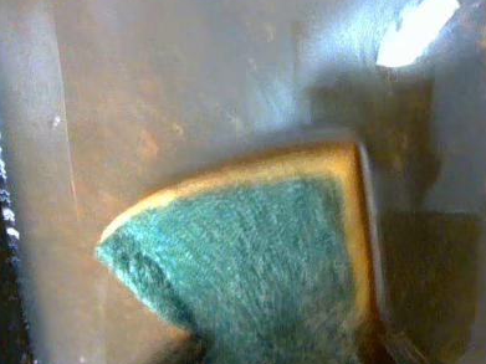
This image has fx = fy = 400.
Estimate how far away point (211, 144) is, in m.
0.099
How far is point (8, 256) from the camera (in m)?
0.115
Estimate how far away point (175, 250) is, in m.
0.086
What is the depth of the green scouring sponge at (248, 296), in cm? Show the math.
Actual size ≈ 4.9 cm
Edge pixels: (149, 307), (371, 283)
Apparent size = √((371 − 149)² + (307 − 283)²) = 223 px
Depth = focal length × actual size ÷ apparent size = 400 × 4.9 ÷ 223 = 8.8 cm
